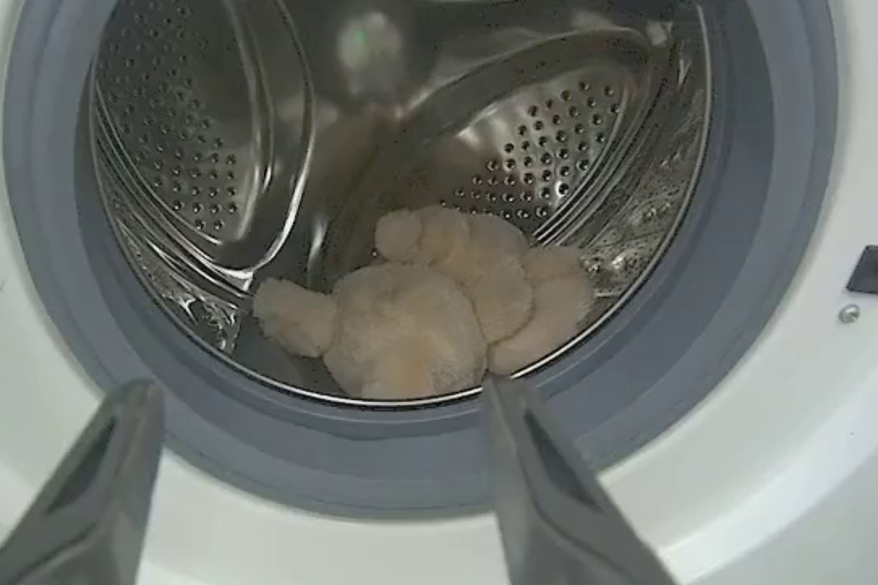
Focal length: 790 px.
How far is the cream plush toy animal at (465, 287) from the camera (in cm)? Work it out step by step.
Real span ~ 26.0 cm
Opposite edges: (285, 348), (576, 251)
Apparent span = sqrt((576 - 285)**2 + (348 - 251)**2) = 307 px
Distance = focal length * real span / apparent span = 790 * 26.0 / 307 = 66.9 cm
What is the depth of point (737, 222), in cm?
34.9
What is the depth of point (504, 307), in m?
0.63
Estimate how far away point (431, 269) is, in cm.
64.3
